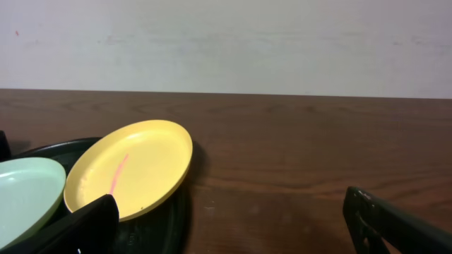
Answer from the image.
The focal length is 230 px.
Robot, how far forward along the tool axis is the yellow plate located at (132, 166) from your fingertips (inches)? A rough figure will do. I'd say 9 in.
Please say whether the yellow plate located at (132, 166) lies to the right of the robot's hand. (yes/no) no
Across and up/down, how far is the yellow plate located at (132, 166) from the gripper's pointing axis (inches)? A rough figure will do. Go 6 in left and 5 in down.
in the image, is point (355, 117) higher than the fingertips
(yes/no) Yes.
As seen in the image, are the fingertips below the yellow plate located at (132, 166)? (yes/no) Yes.
